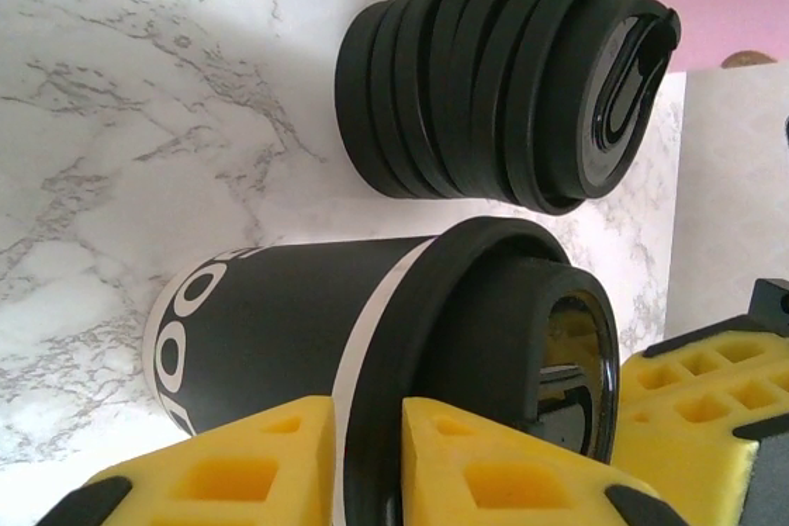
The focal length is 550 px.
If this photo were rotated 360 degrees, which side would the takeout coffee at (x=270, y=325) be on, left or right?
=> Left
Which piece, left or right, would the takeout coffee at (x=270, y=325) land in if the picture were sliced top to bottom at a point between the takeout coffee at (x=270, y=325) and the black lid at (x=480, y=341)?
=> Left
